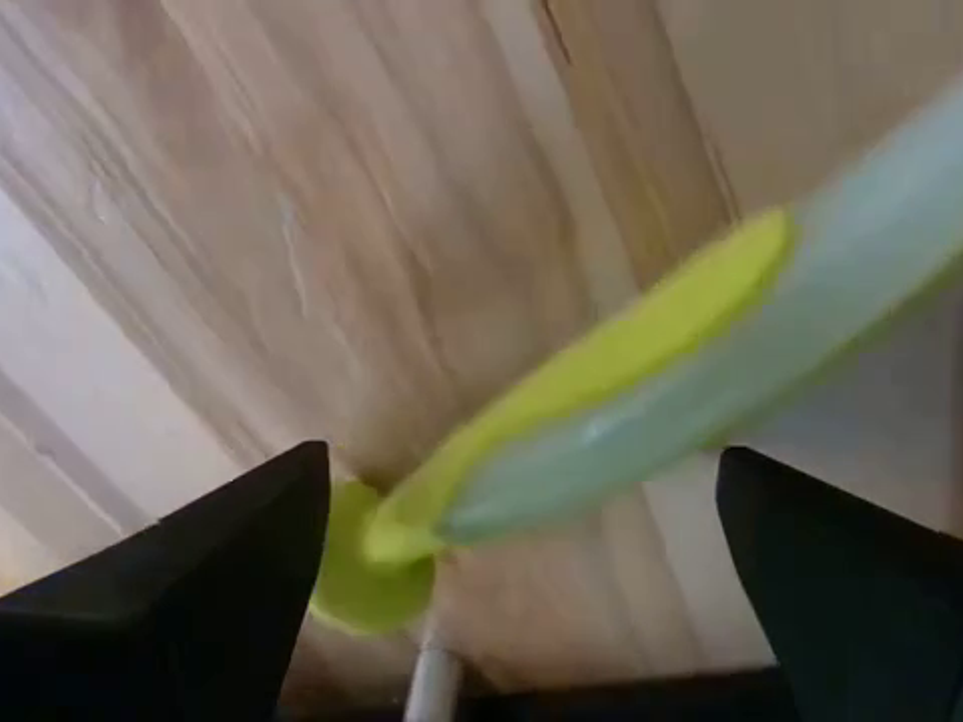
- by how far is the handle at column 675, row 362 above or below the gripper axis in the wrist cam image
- up 2.9 centimetres
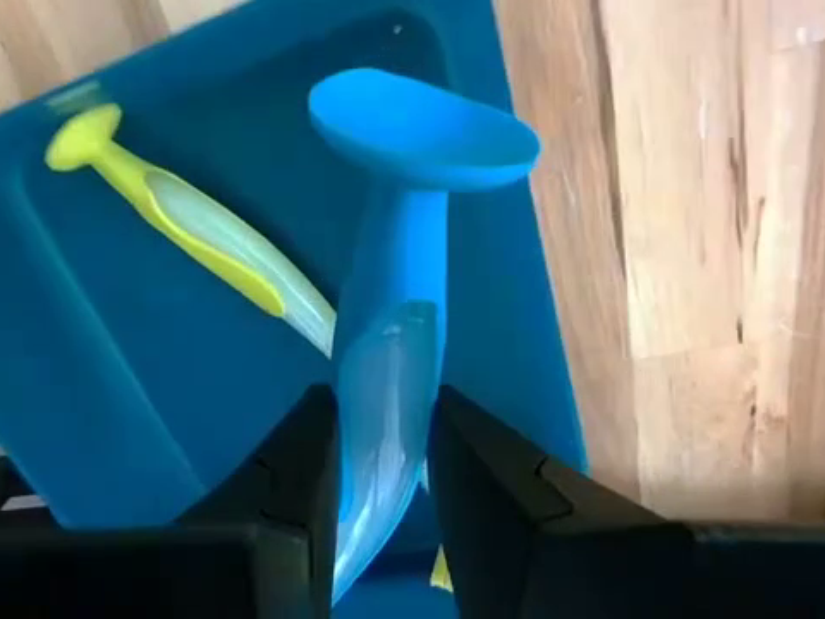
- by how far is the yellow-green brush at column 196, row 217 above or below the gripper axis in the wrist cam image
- up 1.8 centimetres
